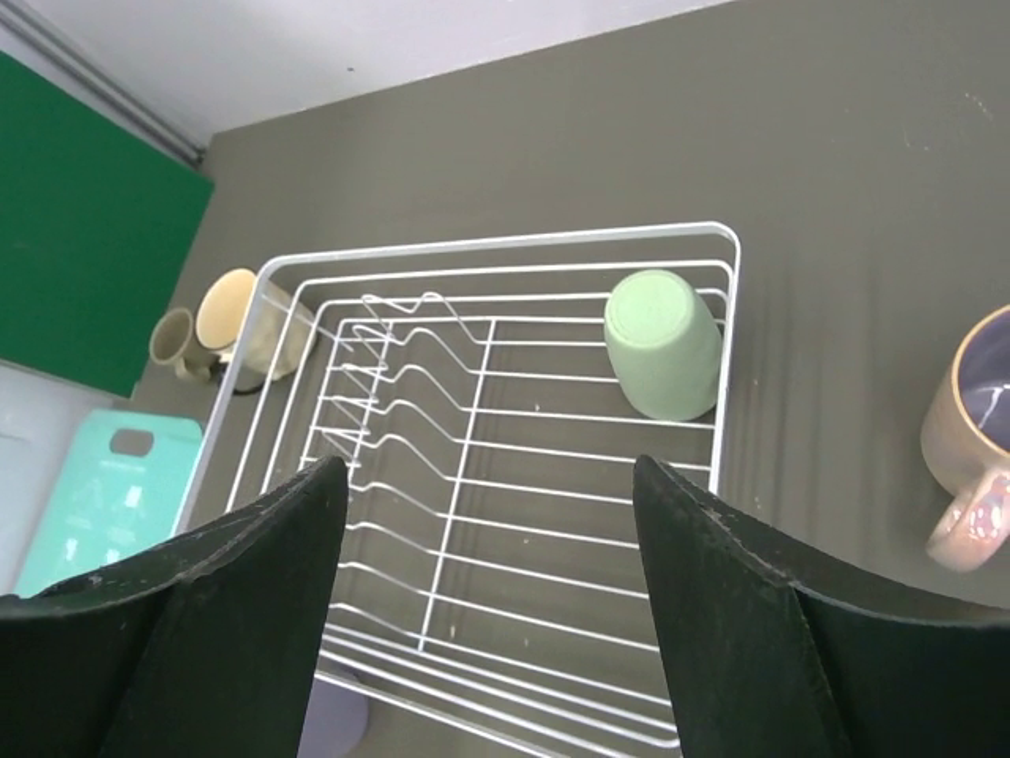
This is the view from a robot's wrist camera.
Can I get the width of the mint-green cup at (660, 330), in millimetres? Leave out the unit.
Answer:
72
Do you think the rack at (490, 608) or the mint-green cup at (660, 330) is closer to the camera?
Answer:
mint-green cup
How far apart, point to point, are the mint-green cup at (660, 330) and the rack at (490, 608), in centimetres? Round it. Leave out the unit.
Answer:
25
